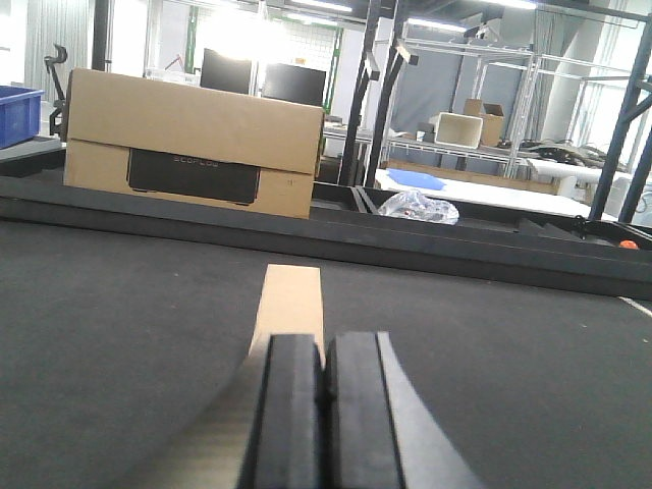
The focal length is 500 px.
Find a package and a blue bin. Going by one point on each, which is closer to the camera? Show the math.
Package: at (150, 138), depth ≈ 96.0 cm
Blue bin: at (18, 102), depth ≈ 175.1 cm
Comparison: 96.0 < 175.1
Closer: package
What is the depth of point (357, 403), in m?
0.09
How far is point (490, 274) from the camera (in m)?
1.04
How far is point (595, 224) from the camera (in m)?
2.04
